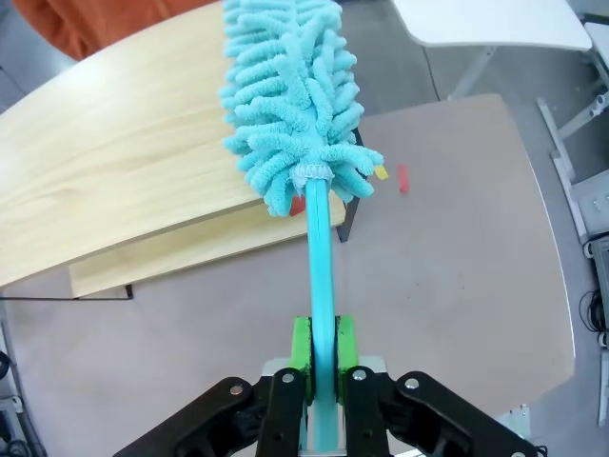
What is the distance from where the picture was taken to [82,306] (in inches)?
24.83

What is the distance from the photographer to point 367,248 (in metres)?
0.546

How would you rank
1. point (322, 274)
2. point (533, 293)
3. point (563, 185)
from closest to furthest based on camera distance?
point (322, 274), point (533, 293), point (563, 185)

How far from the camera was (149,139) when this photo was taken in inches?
10.10

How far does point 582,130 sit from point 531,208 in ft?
4.848

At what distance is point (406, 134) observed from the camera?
1.834ft

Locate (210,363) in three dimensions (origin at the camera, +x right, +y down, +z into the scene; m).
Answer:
(-0.146, 0.216, 0.566)

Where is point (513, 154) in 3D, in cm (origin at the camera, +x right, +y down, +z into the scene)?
(38.5, -14.7, 51.7)

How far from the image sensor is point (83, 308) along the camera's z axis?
63.0 centimetres

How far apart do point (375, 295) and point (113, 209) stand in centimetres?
40.7

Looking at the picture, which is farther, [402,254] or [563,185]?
[563,185]

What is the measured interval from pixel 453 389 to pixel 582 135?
1699mm

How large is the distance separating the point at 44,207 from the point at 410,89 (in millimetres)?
1533

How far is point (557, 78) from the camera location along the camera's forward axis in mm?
1374

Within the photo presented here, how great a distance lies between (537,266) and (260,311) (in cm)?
47.8

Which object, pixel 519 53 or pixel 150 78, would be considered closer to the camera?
pixel 150 78

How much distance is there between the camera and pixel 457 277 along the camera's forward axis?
1.682 feet

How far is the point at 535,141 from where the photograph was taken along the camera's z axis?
136.9 cm

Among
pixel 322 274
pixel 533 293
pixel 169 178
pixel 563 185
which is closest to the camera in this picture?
pixel 322 274

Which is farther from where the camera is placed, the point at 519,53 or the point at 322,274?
the point at 519,53

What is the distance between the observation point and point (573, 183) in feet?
4.286

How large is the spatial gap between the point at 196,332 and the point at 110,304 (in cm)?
20.1

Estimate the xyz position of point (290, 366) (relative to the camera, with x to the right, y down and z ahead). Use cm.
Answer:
(-0.1, 4.4, 11.4)
